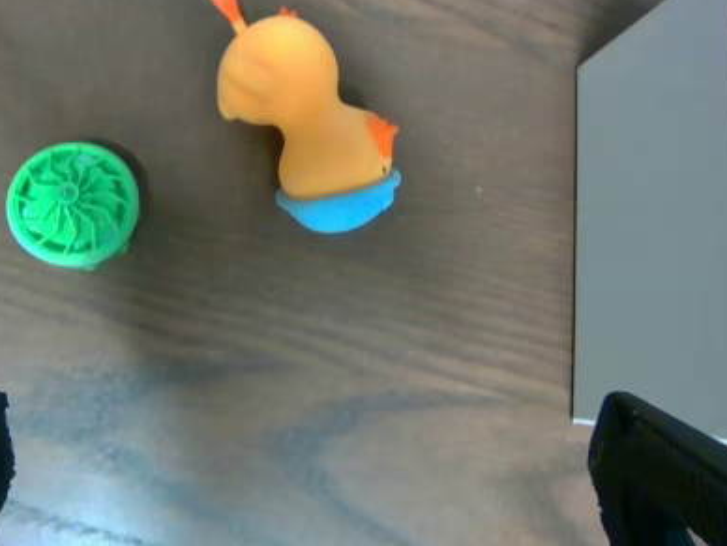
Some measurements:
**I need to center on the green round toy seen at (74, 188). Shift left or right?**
left

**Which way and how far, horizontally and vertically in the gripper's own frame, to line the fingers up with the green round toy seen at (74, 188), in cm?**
left 8.7cm, then down 2.8cm

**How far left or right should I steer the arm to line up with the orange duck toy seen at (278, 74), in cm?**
left 0.5cm

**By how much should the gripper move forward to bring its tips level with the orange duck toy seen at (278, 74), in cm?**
17.9cm

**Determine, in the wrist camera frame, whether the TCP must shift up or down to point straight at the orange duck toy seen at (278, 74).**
up

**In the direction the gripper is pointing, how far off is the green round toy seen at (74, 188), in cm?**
15.2cm

